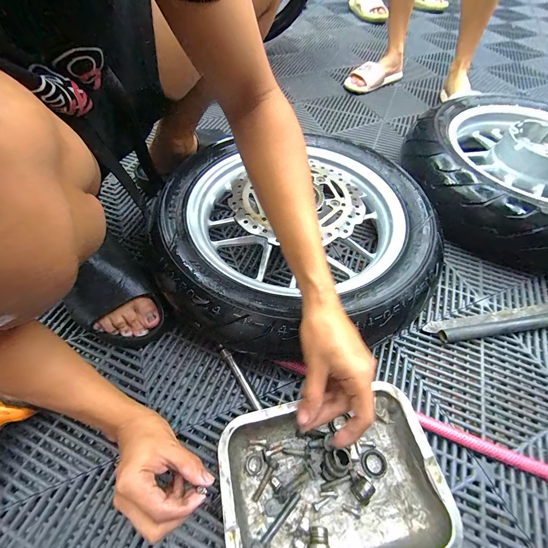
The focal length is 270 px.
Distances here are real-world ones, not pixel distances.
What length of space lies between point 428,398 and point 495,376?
0.122 metres

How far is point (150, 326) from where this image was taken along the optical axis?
44.0 centimetres

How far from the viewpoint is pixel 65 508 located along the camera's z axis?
0.340 meters

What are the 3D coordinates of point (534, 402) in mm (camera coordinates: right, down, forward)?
(394, 194, 417)

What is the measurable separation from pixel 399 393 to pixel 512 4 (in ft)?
7.736

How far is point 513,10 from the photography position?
60.15 inches

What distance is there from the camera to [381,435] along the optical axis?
38.2 centimetres

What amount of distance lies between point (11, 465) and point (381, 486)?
0.482 metres

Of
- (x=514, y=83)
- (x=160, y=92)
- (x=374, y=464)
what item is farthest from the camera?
(x=514, y=83)

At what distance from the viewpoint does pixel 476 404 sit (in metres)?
0.411

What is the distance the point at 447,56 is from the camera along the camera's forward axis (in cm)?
112.5

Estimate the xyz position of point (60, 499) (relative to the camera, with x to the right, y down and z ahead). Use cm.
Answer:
(-26.7, 28.2, 34.4)

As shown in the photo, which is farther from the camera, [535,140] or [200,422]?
[535,140]

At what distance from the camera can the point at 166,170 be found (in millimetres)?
561

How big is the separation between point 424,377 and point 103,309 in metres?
0.513

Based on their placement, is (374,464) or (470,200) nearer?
(374,464)

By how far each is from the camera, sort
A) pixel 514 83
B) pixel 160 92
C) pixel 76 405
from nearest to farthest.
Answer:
pixel 76 405, pixel 160 92, pixel 514 83

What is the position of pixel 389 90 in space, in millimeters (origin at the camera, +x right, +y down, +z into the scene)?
(408, -652, 975)

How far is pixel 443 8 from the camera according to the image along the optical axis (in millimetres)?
1483

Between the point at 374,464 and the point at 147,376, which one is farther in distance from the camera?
the point at 147,376

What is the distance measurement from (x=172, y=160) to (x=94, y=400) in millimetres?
462

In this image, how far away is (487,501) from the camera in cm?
34.7

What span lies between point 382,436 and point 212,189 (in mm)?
501
